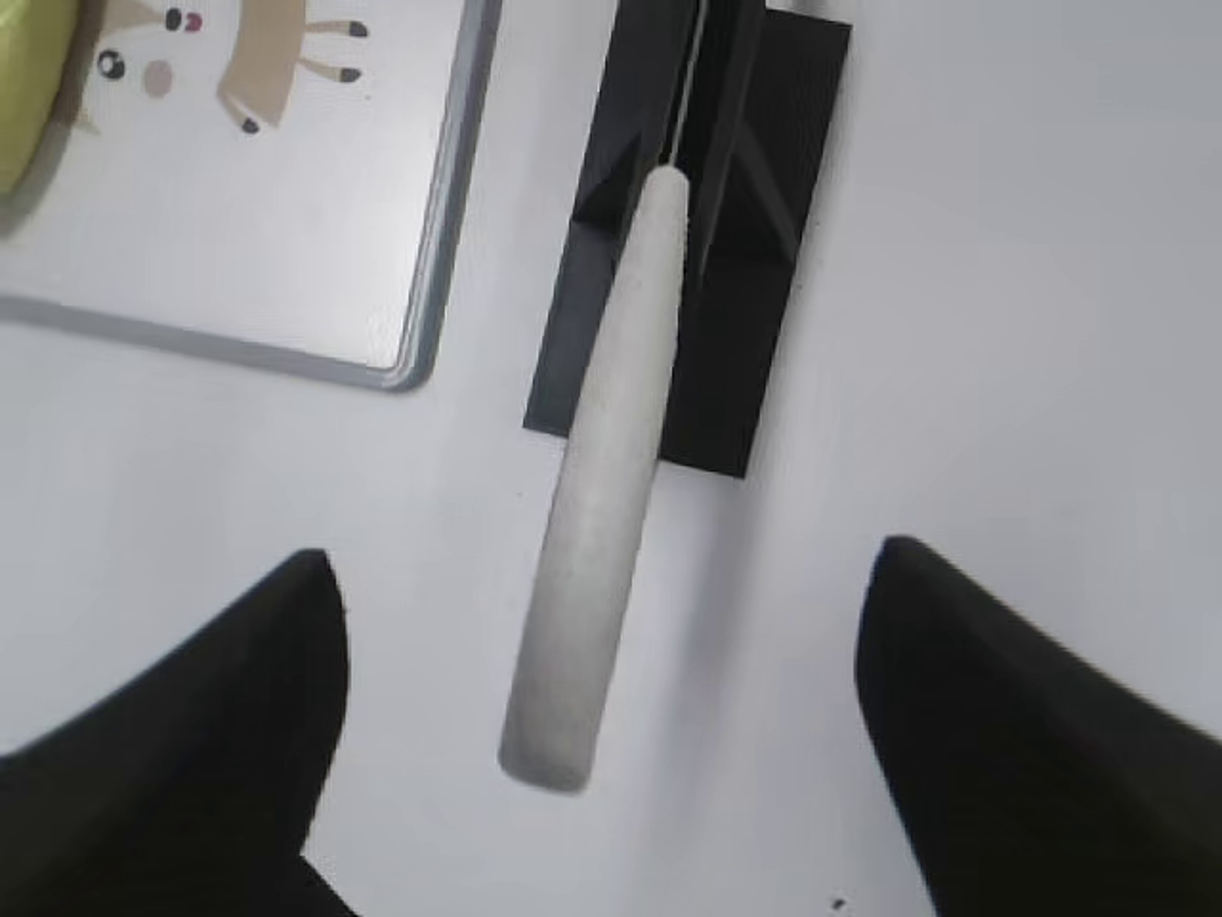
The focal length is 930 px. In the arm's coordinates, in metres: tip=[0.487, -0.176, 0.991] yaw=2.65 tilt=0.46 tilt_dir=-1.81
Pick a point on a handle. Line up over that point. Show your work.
Handle: at (602, 518)
Where the gripper would land: (640, 555)
Gap right in the image ≈ -0.007 m
Gap up in the image ≈ 0.007 m
Image right, in the arm's axes = (cos(yaw), sin(yaw)) = (cos(2.65), sin(2.65)) = (-0.882, 0.472)
Image up, in the arm's axes = (-sin(yaw), cos(yaw)) = (-0.472, -0.882)
Move = gap right × image right + gap up × image up = -0.007 × (-0.882, 0.472) + 0.007 × (-0.472, -0.882) = (0.003, -0.009) m
Goal = tip + move = (0.487, -0.176) + (0.003, -0.009) = (0.490, -0.185) m
Length of the move = √(0.003² + (-0.009)²) = 0.009 m
Lined up before moving (within 0.02 m)? 0.009 < 0.02, so yes
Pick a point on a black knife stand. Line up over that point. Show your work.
Black knife stand: at (695, 249)
Where the gripper would land: (640, 555)
Gap right in the image ≈ 0.012 m
Gap up in the image ≈ 0.063 m
Image right, in the arm's axes = (cos(yaw), sin(yaw)) = (cos(2.65), sin(2.65)) = (-0.882, 0.472)
Image up, in the arm's axes = (-sin(yaw), cos(yaw)) = (-0.472, -0.882)
Move = gap right × image right + gap up × image up = 0.012 × (-0.882, 0.472) + 0.063 × (-0.472, -0.882) = (-0.040, -0.050) m
Goal = tip + move = (0.487, -0.176) + (-0.040, -0.050) = (0.447, -0.226) m
Length of the move = √((-0.040)² + (-0.050)²) = 0.064 m
Lined up before moving (within 0.02 m)? 0.064 ≥ 0.02, so no
